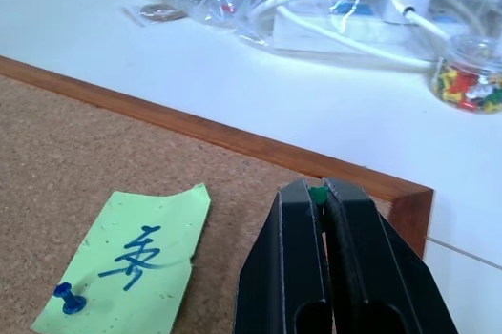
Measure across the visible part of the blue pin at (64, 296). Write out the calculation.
Real size ~ 1.2 cm
Opposite edges: (56, 287), (79, 311)
Size in pixels = sqrt((79 - 56)**2 + (311 - 287)**2) = 33 px
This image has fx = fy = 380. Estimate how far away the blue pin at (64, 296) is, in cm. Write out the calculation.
Depth = focal length * real size / size in pixels = 380 * 1.2 / 33 = 13.8 cm
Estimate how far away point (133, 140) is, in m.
0.212
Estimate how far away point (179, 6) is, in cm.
42.3
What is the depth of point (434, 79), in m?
0.306
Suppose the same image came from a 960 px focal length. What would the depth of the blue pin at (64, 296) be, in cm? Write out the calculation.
Depth = focal length * real size / size in pixels = 960 * 1.2 / 33 = 34.9 cm
